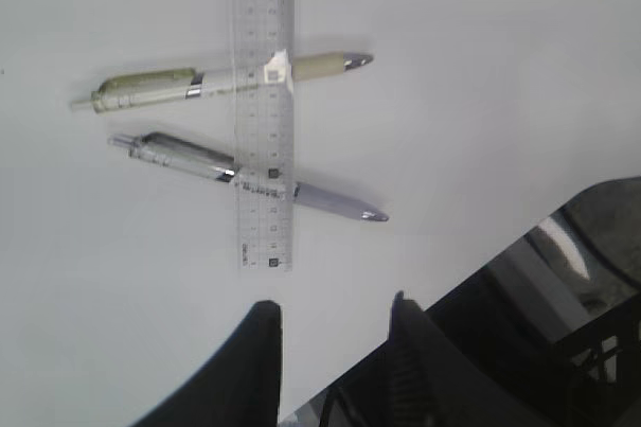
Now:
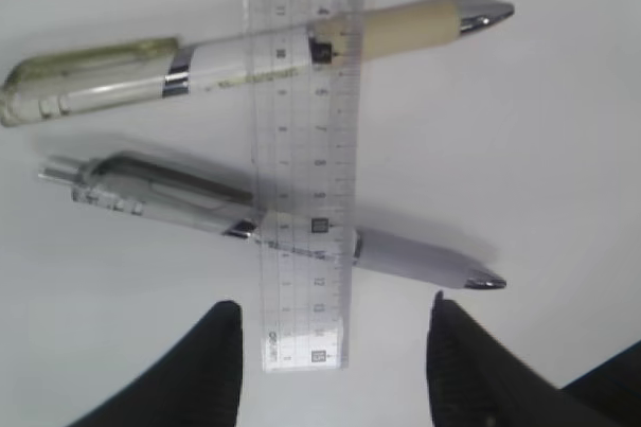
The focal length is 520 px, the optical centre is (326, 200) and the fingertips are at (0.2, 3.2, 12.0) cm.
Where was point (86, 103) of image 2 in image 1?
[144, 100]
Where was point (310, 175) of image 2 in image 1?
[267, 142]
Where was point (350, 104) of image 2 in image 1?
[289, 103]
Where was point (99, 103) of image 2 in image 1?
[151, 100]
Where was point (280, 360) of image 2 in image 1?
[249, 264]
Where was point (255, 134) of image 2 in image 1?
[236, 118]
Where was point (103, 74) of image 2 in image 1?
[153, 85]
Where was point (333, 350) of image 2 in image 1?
[282, 258]
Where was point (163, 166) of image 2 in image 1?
[181, 139]
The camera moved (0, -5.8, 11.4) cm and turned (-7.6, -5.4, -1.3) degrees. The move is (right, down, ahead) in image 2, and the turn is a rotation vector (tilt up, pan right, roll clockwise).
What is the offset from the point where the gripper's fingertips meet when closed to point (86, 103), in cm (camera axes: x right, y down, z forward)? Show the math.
Same point in image 1: (144, 100)
Lens distortion: small
With the camera's turn undone = (144, 100) rotated by (7.6, 5.4, 1.3) degrees = (195, 26)
Disparity in x = 195 - 86 = 109 px
Pixels from centre = 195 - 326 = -131 px
Depth = (focal length · move right - pixels from centre · move ahead) / disparity = (520 · 0 - (-131) · 11.4) / 109 = (0 - (-1493.4)) / 109 = 1493.4 / 109 = 13.7 cm
Right of the camera = (x - centre x) · depth / focal length = (86 - 326) · 13.7 / 520 = -6.3 cm
Down from the camera = (y - centre y) · depth / focal length = (103 - 200) · 13.7 / 520 = -2.6 cm
Offset = (right, down, depth) - fingertips = (-6.3, -2.6, 13.7) - (0.2, 3.2, 12.0) = (-6.5, -5.8, 1.7) cm
If I closed now, would that point be between the fingertips? no
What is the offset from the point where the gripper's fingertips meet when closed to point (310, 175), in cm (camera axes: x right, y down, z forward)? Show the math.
Same point in image 1: (267, 142)
Lens distortion: small
With the camera's turn undone = (267, 142) rotated by (7.6, 5.4, 1.3) degrees = (318, 70)
Disparity in y = 70 - 175 = -105 px
Pixels from centre = 70 - 200 = -130 px
Depth = (focal length · move down - pixels from centre · move ahead) / disparity = (520 · (-5.8) - (-130) · 11.4) / (-105) = (-3016 - (-1482)) / (-105) = -1534 / (-105) = 14.6 cm
Right of the camera = (x - centre x) · depth / focal length = (310 - 326) · 14.6 / 520 = -0.4 cm
Down from the camera = (y - centre y) · depth / focal length = (175 - 200) · 14.6 / 520 = -0.7 cm
Offset = (right, down, depth) - fingertips = (-0.4, -0.7, 14.6) - (0.2, 3.2, 12.0) = (-0.6, -3.9, 2.6) cm
If I closed now, would that point be between the fingertips? no
